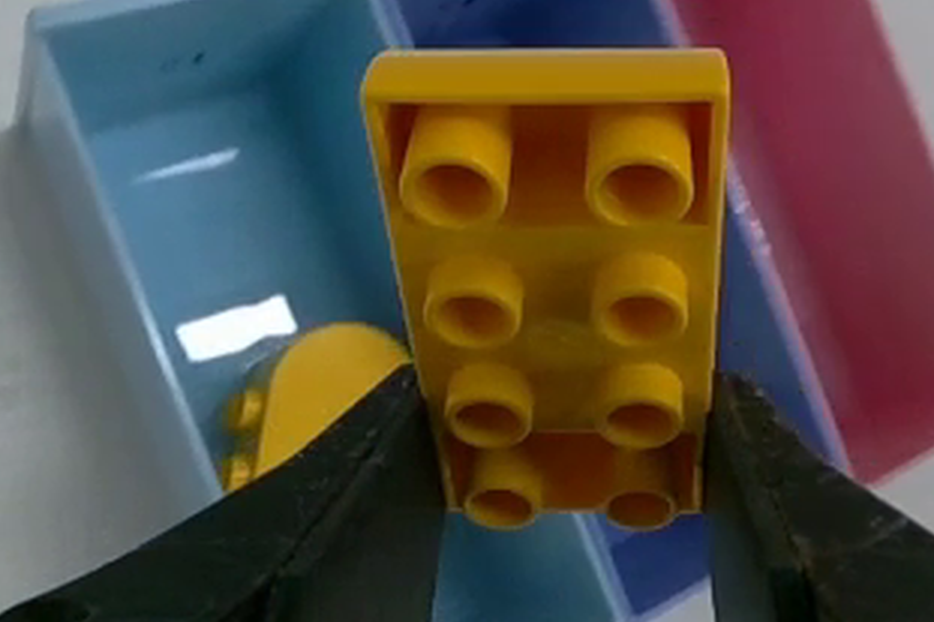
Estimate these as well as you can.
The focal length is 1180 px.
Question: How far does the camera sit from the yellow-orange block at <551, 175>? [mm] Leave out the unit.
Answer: 110

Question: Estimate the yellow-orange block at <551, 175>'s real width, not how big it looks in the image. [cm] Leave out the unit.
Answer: 3.1

